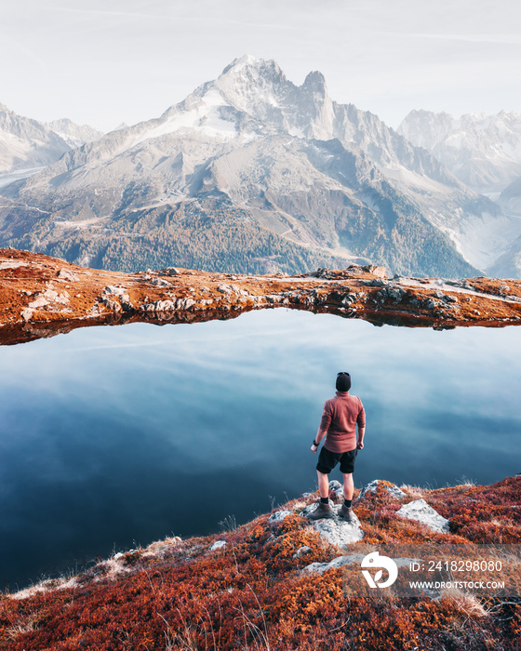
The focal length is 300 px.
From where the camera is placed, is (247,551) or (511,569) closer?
(511,569)

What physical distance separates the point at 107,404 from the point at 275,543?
27.0 m

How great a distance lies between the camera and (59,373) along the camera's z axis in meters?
40.2

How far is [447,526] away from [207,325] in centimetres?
6596

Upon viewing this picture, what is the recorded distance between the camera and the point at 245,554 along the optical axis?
10.5 metres

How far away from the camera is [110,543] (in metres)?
16.3

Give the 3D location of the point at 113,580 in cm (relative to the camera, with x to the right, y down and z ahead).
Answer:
(-557, 971, 1139)

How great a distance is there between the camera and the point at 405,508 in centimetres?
1212

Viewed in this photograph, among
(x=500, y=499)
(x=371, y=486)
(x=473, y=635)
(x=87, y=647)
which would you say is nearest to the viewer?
(x=473, y=635)

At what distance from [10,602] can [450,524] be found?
15.5m

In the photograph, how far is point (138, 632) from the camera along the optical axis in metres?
7.07

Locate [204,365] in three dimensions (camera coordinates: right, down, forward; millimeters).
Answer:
(-8280, 5816, 44062)

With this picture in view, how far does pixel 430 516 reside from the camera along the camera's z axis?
11.4 m

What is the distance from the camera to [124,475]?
838 inches

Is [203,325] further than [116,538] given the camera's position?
Yes

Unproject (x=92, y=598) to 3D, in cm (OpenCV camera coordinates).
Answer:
(-527, 857, 941)

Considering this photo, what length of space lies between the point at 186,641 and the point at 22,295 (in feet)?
301

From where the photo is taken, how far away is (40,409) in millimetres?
30719

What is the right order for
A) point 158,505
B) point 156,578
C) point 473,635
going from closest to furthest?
point 473,635, point 156,578, point 158,505

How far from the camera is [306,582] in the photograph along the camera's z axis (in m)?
7.67

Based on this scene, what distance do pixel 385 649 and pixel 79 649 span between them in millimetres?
6651

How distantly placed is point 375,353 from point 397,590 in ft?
152

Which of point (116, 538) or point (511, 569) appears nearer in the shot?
point (511, 569)
